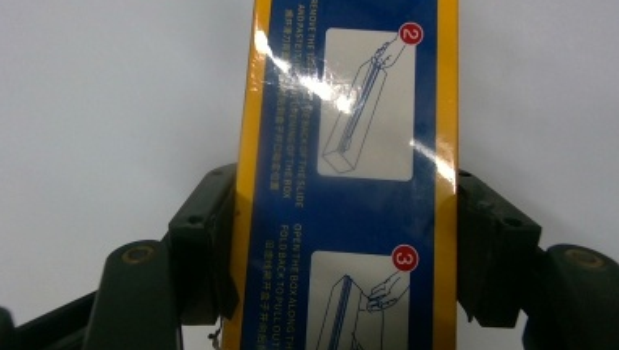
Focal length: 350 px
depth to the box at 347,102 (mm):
83
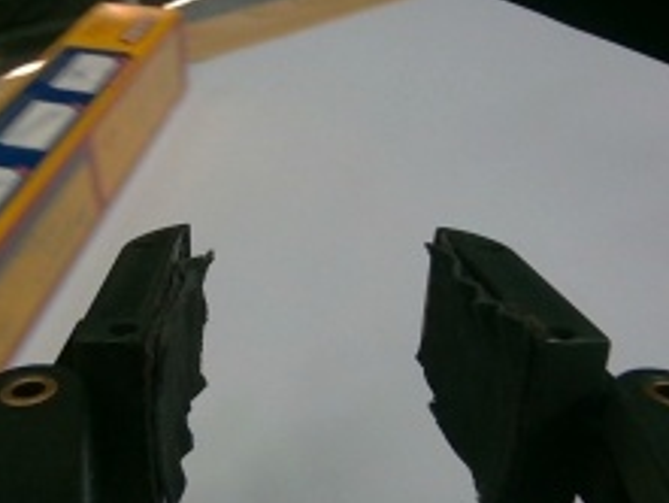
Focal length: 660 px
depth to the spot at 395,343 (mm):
284
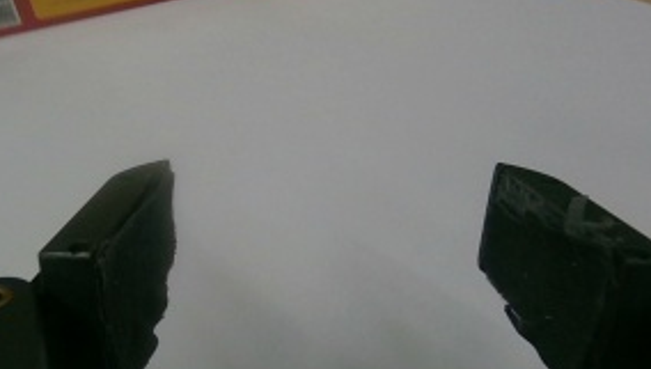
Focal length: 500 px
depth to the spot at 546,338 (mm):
86
